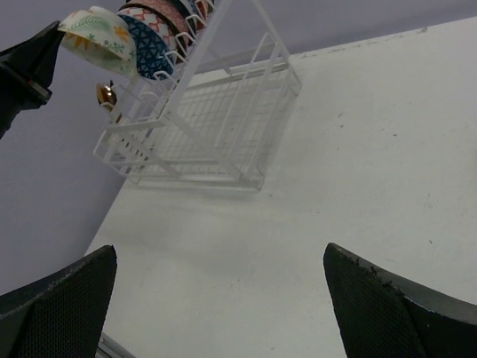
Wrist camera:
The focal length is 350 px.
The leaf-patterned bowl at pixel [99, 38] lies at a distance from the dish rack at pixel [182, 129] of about 15.3 cm.
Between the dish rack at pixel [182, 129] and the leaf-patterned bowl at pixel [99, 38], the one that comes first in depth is the leaf-patterned bowl.
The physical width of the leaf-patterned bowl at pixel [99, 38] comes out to 6.1 cm.
